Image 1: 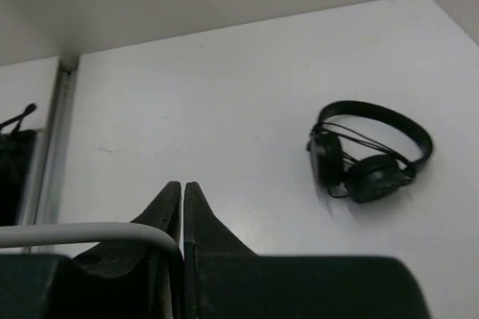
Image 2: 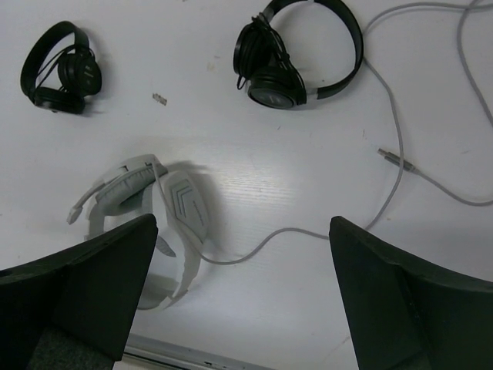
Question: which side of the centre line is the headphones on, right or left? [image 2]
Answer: left

